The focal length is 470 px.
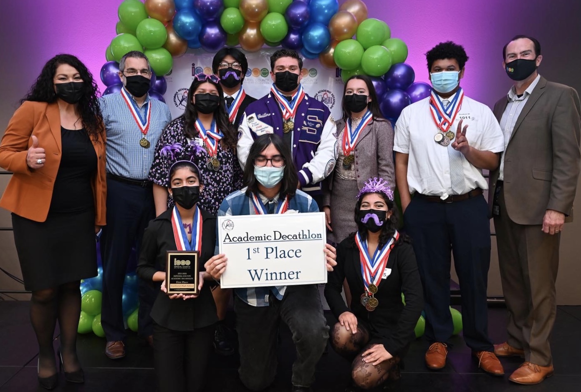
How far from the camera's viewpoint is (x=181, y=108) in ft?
14.3

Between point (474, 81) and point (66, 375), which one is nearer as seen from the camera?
point (66, 375)

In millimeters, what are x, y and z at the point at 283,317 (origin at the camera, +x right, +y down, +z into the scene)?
(-43, 726, 2781)

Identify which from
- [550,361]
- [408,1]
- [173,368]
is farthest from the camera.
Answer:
[408,1]

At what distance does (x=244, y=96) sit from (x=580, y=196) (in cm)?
390

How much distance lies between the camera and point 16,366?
3.29 metres

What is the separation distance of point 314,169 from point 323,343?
117 cm

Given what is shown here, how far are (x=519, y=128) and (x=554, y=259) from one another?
908 millimetres

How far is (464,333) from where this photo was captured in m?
3.29

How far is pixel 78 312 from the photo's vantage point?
304 centimetres

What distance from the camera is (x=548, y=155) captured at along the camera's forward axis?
10.1ft

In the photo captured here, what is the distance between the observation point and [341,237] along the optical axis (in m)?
3.48

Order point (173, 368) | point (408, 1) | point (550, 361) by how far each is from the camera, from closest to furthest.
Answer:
1. point (173, 368)
2. point (550, 361)
3. point (408, 1)

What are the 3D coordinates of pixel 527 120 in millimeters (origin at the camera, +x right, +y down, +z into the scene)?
(1583, -505, 3119)

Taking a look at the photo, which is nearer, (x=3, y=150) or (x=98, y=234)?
(x=3, y=150)

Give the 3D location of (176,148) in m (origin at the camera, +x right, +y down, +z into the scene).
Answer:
(-0.76, -0.32, 3.12)

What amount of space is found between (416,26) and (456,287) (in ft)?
9.45

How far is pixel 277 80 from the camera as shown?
11.1 feet

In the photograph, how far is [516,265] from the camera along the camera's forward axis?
10.8ft

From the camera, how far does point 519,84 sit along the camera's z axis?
3.21 metres

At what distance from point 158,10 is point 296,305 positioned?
266 centimetres

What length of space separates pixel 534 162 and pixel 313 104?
1.57 m

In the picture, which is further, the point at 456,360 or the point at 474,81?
the point at 474,81
